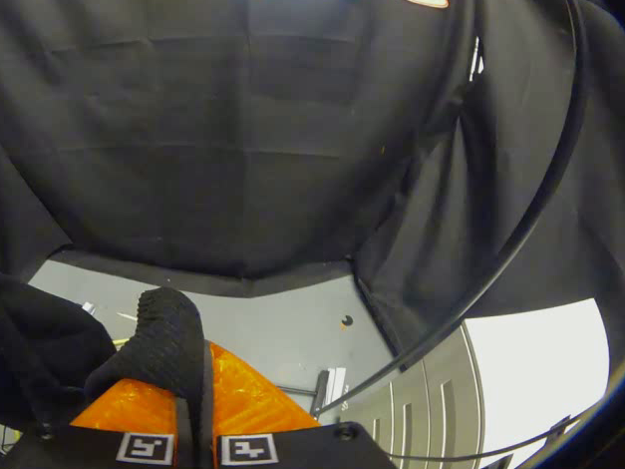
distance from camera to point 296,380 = 81 cm
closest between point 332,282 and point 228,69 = point 228,69
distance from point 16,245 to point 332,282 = 113 cm
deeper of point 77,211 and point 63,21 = point 77,211
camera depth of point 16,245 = 73 cm
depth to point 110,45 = 56 cm
